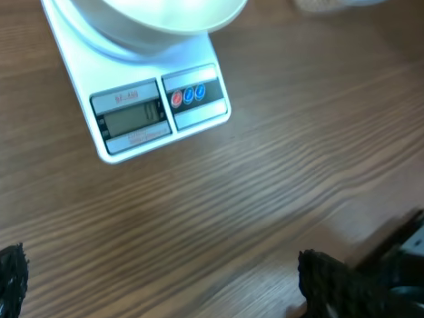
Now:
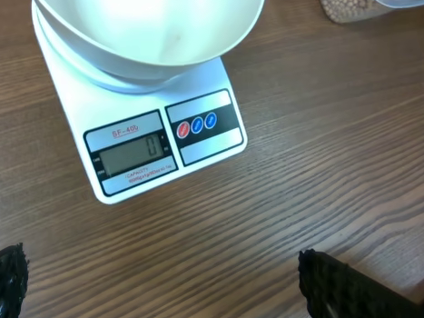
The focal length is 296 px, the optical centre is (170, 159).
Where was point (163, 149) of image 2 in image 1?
[159, 115]
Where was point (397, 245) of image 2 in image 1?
[351, 207]
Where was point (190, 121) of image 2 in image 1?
[182, 90]
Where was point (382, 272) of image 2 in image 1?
[339, 229]
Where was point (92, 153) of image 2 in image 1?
[97, 115]
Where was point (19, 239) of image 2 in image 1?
[27, 195]
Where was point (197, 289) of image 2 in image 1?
[188, 241]
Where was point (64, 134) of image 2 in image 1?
[68, 100]
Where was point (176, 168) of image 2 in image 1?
[170, 132]
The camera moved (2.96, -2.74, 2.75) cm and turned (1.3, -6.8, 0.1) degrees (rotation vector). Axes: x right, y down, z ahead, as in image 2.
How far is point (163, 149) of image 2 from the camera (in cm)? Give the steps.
Same point in image 1: (159, 115)
Lens distortion: small
Corrected for the turn = (159, 115) rotated by (-1.3, 6.8, -0.1) degrees = (194, 122)
Disparity in x = 194 − 163 = 31 px
Pixels from centre = 194 − 170 = 24 px
Depth = (focal length × move right − pixels from centre × move ahead) ÷ disparity = (296 × 2.96 − 24 × 2.75) ÷ 31 = (876.16 − 66) ÷ 31 = 810.16 ÷ 31 = 26.1 cm
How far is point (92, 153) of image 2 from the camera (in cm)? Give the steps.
Same point in image 1: (97, 115)
Lens distortion: small
Corrected for the turn = (97, 115) rotated by (-1.3, 6.8, -0.1) degrees = (133, 123)
Disparity in x = 133 − 92 = 41 px
Pixels from centre = 133 − 170 = -37 px
Depth = (focal length × move right − pixels from centre × move ahead) ÷ disparity = (296 × 2.96 − (-37) × 2.75) ÷ 41 = (876.16 − (-101.75)) ÷ 41 = 977.91 ÷ 41 = 23.9 cm
